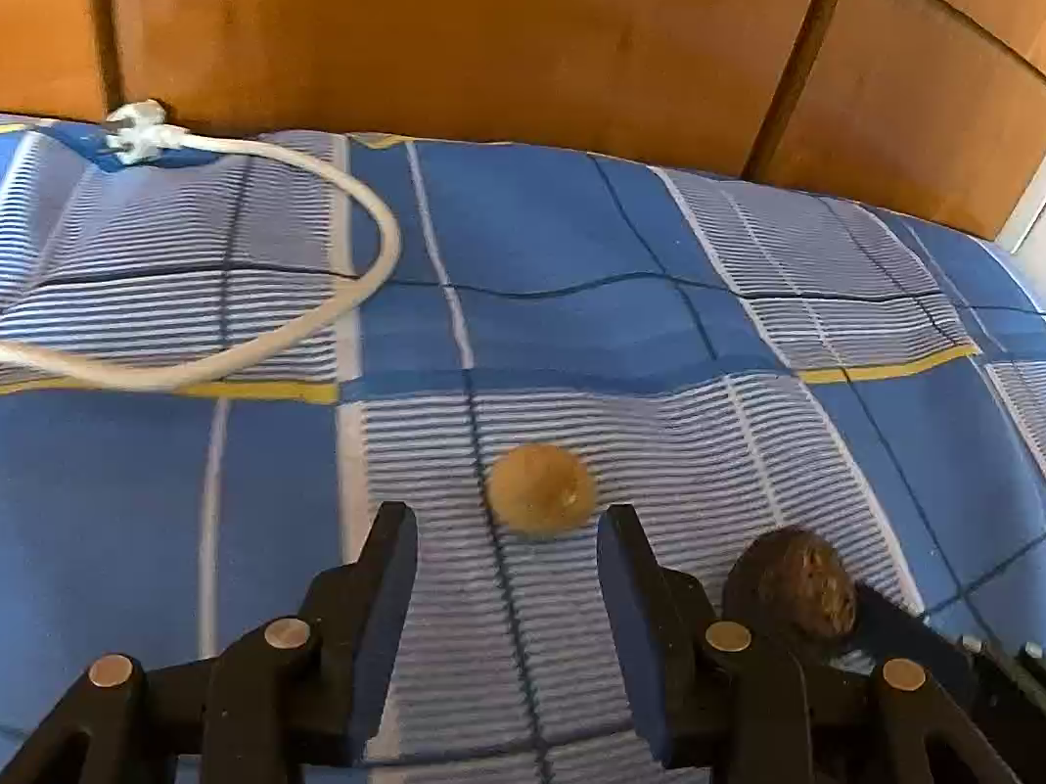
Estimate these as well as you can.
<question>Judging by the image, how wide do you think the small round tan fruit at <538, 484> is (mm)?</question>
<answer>28 mm</answer>
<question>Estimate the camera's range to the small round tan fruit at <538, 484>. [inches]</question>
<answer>5.9 in</answer>
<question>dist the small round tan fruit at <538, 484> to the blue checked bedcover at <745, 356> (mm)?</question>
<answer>108 mm</answer>
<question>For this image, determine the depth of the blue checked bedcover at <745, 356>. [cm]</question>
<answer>21.3 cm</answer>
